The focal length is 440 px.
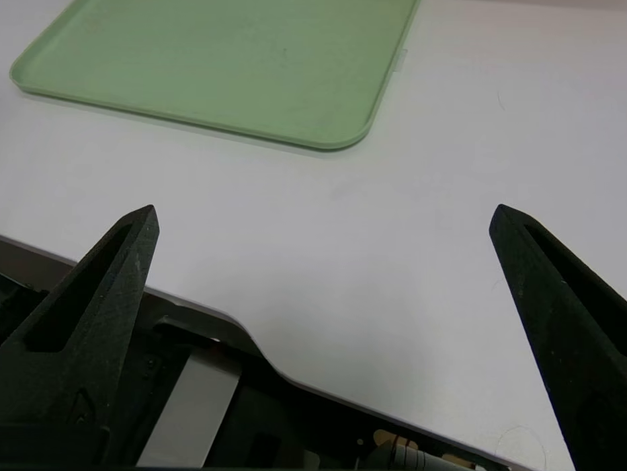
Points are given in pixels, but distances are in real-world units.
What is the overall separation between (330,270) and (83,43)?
1.249 feet

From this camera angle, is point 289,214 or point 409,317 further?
point 289,214

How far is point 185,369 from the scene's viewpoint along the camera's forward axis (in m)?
0.36

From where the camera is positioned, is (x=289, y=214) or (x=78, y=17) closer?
(x=289, y=214)

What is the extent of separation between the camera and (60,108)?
0.40 m

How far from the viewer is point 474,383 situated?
0.813 feet

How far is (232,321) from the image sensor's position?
283 mm

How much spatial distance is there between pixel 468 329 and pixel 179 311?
0.19m

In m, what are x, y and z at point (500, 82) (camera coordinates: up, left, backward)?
(0.125, -0.153, -0.367)

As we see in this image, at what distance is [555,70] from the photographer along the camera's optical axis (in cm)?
36.9

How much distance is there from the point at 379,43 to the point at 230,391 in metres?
0.33

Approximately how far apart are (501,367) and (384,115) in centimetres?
20.9

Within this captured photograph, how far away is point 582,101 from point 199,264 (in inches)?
12.42

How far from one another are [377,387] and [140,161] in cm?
25.9

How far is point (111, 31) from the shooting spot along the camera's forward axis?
0.46 m

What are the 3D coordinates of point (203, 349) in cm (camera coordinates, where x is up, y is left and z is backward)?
(-9.6, 9.3, -36.0)

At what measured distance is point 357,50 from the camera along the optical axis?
40.1 centimetres

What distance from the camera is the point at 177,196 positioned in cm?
33.4

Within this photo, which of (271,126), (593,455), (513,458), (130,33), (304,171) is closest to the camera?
(593,455)

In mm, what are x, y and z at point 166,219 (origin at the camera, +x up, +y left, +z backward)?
(12, 111, -324)

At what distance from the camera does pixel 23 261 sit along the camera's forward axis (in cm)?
35.2

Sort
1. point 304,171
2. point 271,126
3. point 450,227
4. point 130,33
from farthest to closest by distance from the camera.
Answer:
1. point 130,33
2. point 271,126
3. point 304,171
4. point 450,227
